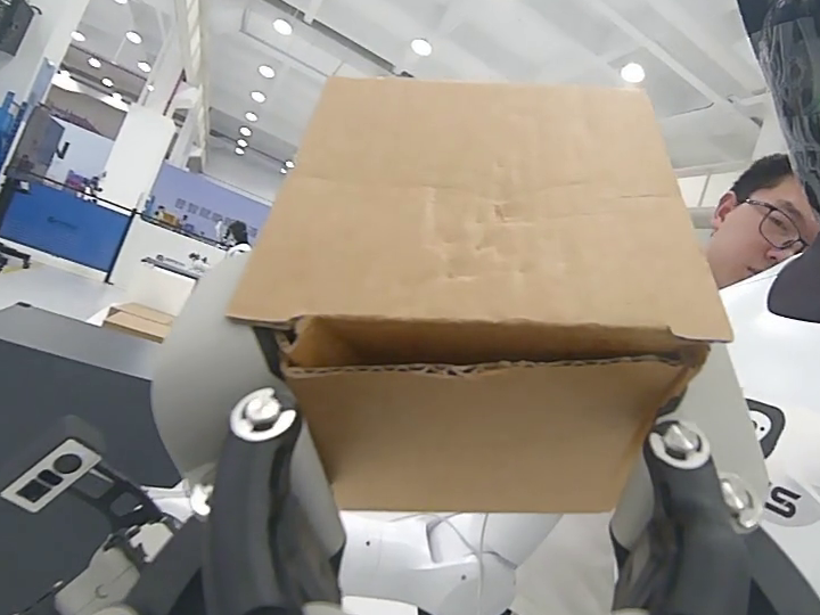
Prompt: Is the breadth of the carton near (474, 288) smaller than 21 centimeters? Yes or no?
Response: Yes

